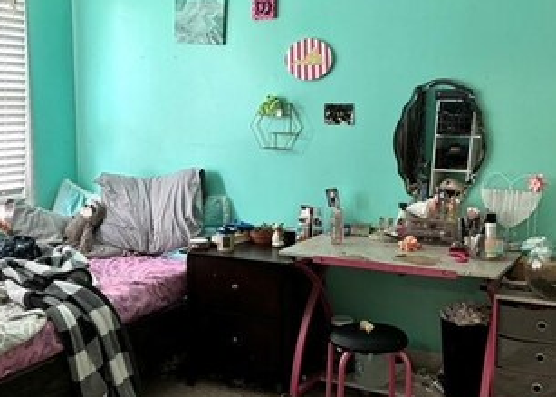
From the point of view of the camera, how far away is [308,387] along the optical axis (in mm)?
3711

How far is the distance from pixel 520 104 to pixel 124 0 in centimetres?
230

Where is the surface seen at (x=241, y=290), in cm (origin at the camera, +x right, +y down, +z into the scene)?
(-17, 43, 368)

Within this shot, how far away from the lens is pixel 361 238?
373cm

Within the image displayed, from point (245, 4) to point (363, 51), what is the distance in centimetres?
71

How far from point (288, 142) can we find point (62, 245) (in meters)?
1.27

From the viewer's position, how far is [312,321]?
3.75 m

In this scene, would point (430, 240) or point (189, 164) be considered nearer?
point (430, 240)

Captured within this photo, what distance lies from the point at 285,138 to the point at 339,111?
1.11 ft

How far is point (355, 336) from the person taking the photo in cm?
298

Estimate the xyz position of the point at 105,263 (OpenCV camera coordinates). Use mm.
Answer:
(-877, 332, 4022)

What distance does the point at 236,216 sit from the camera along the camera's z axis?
4304 millimetres

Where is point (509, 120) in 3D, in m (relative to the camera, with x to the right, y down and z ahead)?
(1.03, -0.35, 3.58)

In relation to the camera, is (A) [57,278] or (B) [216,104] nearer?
(A) [57,278]

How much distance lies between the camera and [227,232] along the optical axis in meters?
3.87

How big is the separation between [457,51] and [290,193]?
1.10 metres

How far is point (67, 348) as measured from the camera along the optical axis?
3.10 m

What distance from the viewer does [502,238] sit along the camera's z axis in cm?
351

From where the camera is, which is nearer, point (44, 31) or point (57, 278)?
point (57, 278)

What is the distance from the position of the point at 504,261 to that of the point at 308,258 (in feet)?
2.59

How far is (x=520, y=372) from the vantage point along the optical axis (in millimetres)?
3153
